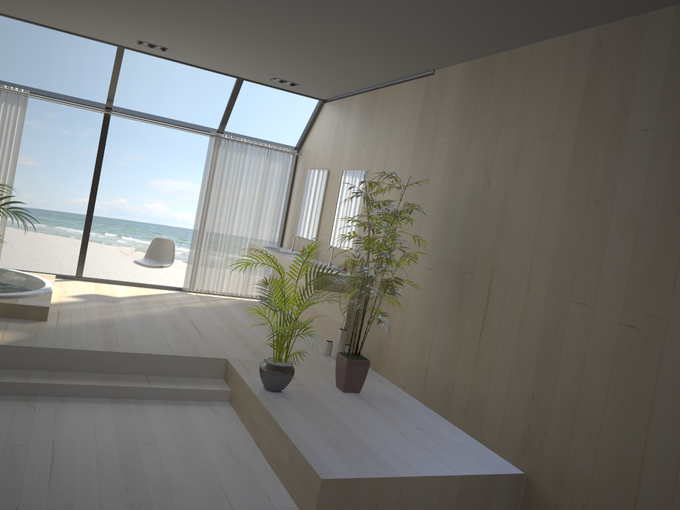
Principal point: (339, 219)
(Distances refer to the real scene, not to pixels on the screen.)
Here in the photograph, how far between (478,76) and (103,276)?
1482cm

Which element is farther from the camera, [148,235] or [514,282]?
[148,235]

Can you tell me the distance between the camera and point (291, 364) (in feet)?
14.1

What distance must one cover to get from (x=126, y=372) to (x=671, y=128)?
4042 mm

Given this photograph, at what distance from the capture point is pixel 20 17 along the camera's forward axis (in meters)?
6.03

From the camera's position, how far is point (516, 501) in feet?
11.6

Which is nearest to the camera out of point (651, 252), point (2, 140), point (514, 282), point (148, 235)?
point (651, 252)

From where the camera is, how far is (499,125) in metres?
4.30

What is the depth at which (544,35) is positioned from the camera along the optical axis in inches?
154

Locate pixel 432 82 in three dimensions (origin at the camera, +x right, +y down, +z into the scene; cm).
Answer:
(83, -123, 524)

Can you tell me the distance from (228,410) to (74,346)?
127 cm

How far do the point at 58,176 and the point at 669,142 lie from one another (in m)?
16.2

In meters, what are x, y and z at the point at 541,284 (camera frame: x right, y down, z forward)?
(1.26, 0.41, 3.68)

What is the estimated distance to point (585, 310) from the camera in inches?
132

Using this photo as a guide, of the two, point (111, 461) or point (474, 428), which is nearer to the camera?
point (111, 461)

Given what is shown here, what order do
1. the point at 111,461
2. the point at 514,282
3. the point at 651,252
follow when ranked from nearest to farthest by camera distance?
the point at 651,252, the point at 111,461, the point at 514,282

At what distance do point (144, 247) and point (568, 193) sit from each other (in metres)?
15.4

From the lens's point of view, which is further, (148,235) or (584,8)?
(148,235)

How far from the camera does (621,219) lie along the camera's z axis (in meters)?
3.22

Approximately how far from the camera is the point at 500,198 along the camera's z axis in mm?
4157

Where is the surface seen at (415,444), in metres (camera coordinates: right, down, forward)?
(0.47, 1.41, 3.70)

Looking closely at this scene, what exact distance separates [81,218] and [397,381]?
13974mm

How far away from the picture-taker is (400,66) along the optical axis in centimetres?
532
